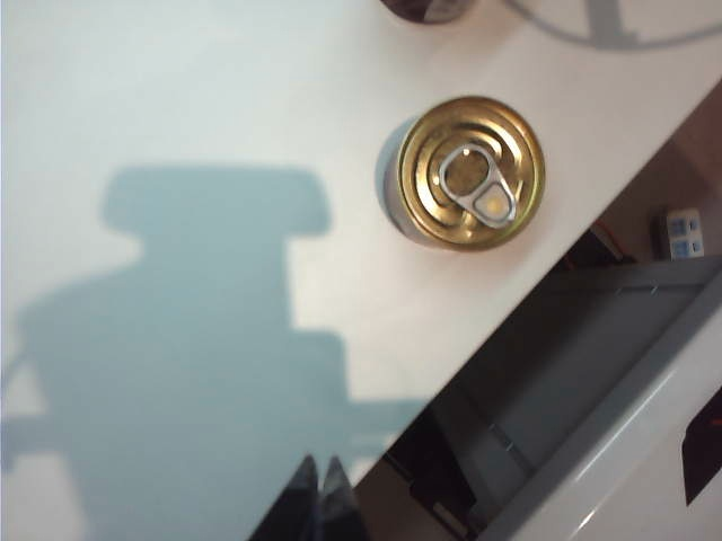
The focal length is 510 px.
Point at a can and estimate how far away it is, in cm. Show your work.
Pixel: (465, 174)
Edge pixels: (464, 97), (464, 250)
Size in pixels = 250 - 97 = 153 px
Real size: about 5.4 cm
Distance from the camera = focal length * real size / size in pixels = 510 * 5.4 / 153 = 18.0 cm
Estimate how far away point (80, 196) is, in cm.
19.9
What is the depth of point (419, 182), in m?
0.181
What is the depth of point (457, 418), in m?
0.691
